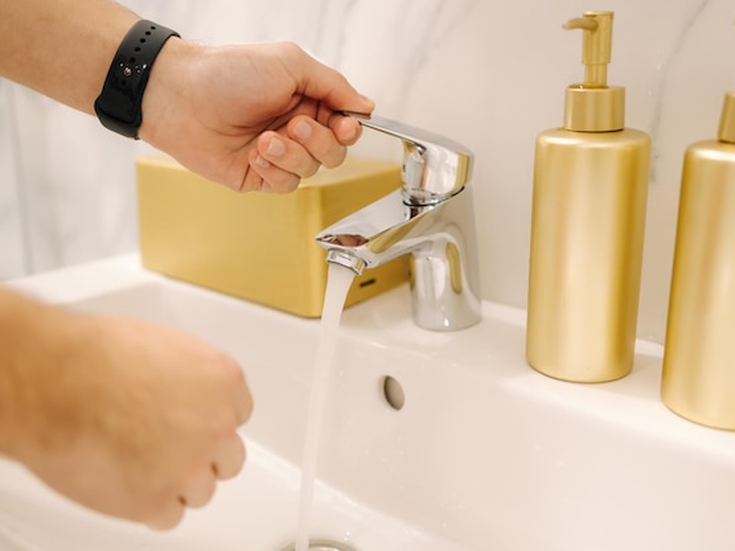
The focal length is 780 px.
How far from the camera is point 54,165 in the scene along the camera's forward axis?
42.6 inches

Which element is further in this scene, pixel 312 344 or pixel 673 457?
pixel 312 344

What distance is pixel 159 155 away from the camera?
30.2 inches

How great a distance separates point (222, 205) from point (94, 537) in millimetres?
283

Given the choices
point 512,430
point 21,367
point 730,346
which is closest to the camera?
point 21,367

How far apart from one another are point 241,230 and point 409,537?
281mm

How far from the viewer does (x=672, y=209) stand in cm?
53

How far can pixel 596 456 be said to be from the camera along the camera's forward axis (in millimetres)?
468

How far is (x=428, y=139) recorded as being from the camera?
1.67ft

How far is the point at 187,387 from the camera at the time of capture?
309 mm

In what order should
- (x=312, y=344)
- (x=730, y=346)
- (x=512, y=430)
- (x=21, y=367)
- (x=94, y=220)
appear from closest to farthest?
(x=21, y=367) < (x=730, y=346) < (x=512, y=430) < (x=312, y=344) < (x=94, y=220)

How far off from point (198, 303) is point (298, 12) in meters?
0.28

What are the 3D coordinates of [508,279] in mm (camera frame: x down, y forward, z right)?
(3, 628, 113)

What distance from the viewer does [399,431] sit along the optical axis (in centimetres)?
57

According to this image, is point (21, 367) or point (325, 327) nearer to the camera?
point (21, 367)

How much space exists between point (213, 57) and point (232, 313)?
22 cm

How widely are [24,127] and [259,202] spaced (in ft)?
2.12

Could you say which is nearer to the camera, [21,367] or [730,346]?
[21,367]

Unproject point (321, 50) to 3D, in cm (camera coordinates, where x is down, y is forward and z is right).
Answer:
(-20, 69, -4)

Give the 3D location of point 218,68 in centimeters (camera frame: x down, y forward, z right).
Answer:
(-15, 56, -11)

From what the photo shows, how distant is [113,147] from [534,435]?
0.67 m

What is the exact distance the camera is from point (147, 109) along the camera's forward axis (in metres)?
0.59

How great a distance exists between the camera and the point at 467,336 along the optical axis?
0.58 meters
